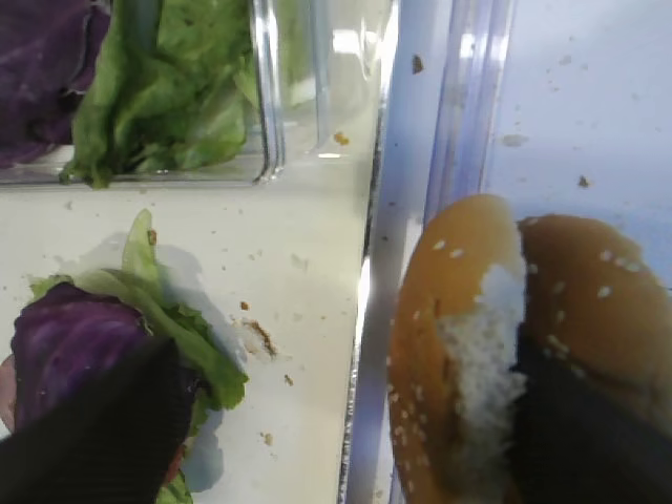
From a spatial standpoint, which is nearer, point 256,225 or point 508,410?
point 508,410

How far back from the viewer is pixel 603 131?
16.3 cm

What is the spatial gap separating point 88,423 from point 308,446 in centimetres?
15.7

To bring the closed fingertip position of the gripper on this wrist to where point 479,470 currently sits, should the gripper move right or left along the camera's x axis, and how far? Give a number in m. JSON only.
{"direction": "right", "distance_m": 0.027}

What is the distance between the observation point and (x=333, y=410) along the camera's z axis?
21.6 cm

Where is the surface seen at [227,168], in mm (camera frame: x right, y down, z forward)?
(-45, -27, 207)

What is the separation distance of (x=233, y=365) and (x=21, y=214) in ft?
0.426

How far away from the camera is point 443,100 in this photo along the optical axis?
17.7cm

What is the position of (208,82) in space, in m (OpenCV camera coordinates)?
(-0.045, -0.053, 0.177)

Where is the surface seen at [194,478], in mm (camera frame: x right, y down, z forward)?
(-70, 118, 251)

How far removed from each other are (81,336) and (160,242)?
0.165ft

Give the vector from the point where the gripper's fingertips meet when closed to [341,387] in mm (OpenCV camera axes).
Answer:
(1, 30, 93)

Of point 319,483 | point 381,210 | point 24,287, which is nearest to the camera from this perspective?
point 381,210

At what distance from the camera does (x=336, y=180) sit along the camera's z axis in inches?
7.63

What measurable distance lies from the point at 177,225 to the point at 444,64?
12.7cm

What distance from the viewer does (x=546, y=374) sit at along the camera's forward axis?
9.9 centimetres

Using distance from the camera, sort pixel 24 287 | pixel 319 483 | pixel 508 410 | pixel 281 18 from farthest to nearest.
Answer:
pixel 24 287
pixel 319 483
pixel 281 18
pixel 508 410

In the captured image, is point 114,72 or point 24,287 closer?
point 114,72

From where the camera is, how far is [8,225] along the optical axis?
256 mm

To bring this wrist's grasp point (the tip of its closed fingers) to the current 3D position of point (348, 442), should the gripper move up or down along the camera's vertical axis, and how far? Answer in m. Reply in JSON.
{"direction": "down", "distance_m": 0.051}

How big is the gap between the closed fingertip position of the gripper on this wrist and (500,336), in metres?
0.040

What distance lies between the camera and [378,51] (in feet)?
0.587

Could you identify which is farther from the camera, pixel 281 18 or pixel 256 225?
pixel 256 225

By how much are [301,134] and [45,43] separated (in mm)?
98

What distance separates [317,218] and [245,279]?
0.044 meters

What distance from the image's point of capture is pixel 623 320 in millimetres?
103

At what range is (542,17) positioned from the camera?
162mm
